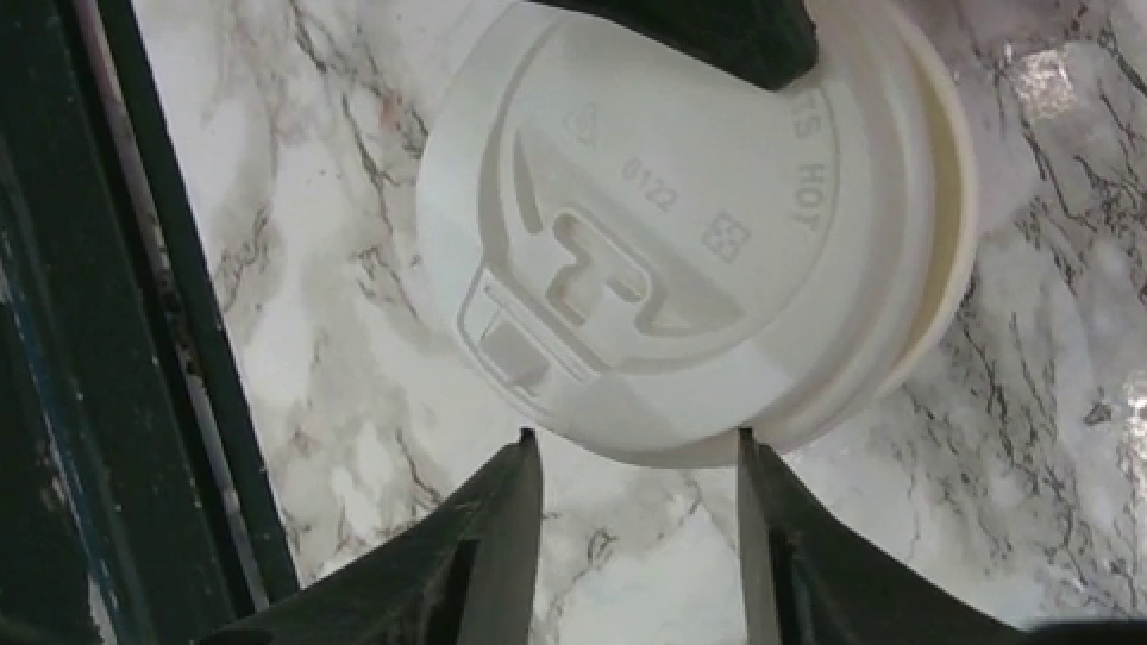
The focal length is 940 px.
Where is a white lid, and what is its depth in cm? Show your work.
Location: (677, 255)
Edge pixels: (425, 262), (934, 188)
Span in the image = sqrt((934 - 425)^2 + (262 - 188)^2) = 514 px
Real span: about 7.9 cm
Distance = focal length * real span / span in the image = 940 * 7.9 / 514 = 14.4 cm
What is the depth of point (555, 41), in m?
0.14
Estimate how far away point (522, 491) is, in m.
0.13
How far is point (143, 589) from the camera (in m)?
0.37
